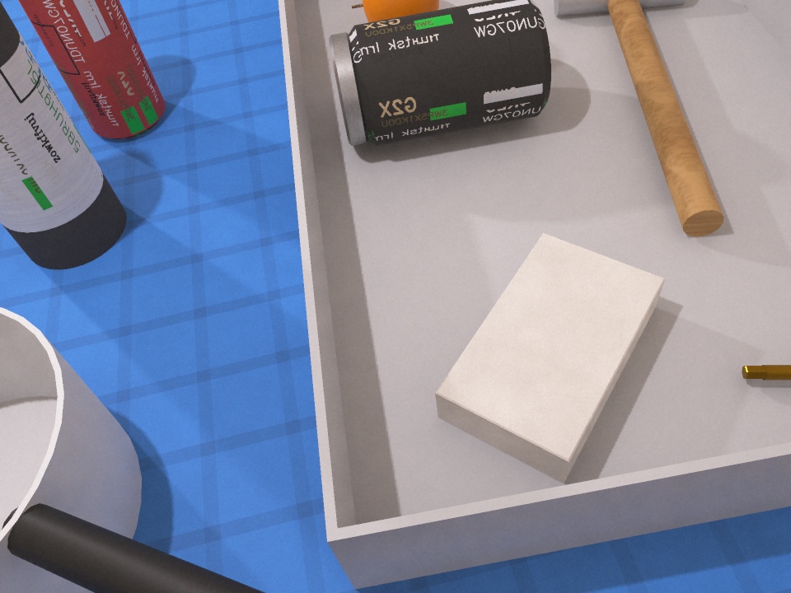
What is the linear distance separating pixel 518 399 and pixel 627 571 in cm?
9.6

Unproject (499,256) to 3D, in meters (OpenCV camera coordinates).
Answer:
(0.069, -0.027, 0.453)

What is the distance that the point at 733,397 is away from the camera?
14.76 inches

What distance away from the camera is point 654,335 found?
40.4cm

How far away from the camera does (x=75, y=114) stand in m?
0.606

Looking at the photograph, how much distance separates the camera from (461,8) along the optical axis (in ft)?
1.579

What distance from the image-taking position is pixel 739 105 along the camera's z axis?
518mm

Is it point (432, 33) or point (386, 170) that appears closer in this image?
point (432, 33)

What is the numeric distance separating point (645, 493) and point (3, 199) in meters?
0.413

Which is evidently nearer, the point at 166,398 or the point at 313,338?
the point at 313,338

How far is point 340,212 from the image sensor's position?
493 millimetres

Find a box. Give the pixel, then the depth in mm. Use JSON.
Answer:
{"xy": [549, 354], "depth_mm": 370}

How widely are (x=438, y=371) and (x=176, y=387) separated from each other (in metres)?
0.162

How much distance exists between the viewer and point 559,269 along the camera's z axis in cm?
40.4

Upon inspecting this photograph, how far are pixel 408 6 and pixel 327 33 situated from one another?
10.4 cm

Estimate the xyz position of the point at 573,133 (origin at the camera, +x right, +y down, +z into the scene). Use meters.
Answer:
(0.136, -0.125, 0.518)

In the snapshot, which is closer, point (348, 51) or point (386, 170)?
point (348, 51)

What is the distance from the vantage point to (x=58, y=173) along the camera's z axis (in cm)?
44.0
